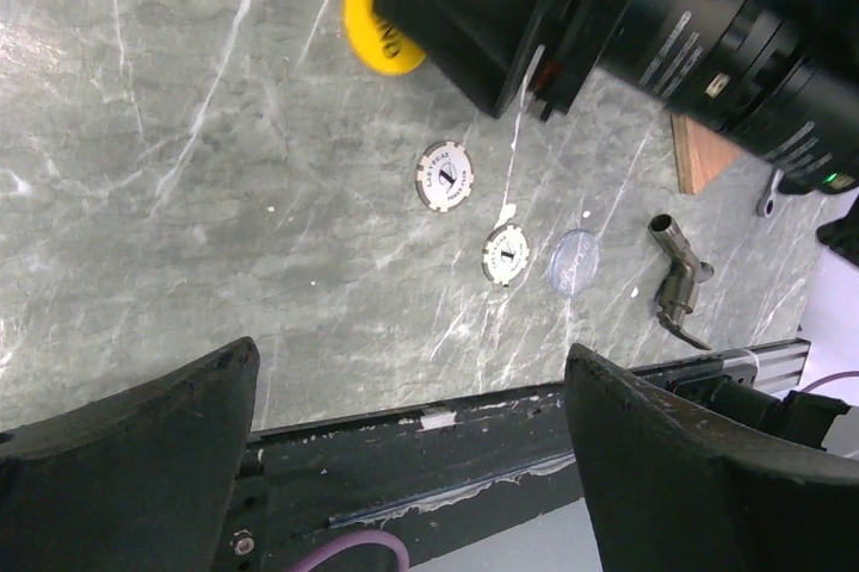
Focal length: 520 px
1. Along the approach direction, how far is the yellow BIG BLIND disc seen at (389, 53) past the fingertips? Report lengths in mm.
173 mm
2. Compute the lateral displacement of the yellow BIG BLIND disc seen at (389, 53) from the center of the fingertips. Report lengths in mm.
17 mm left
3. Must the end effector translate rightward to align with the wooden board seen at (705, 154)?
yes
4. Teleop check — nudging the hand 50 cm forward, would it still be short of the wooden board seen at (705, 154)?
no
